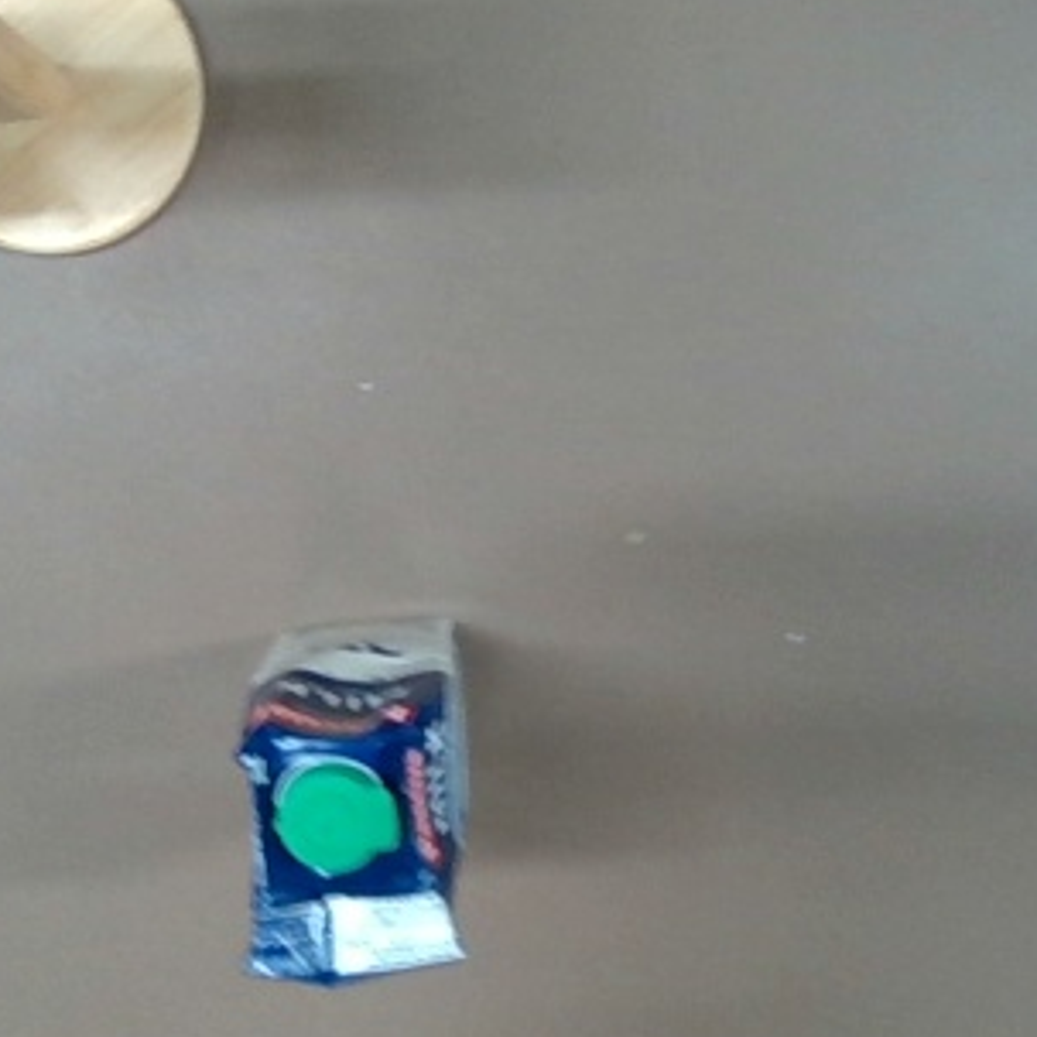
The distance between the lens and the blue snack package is 39.7 centimeters.
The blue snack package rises 19.8 centimeters from the tabletop.
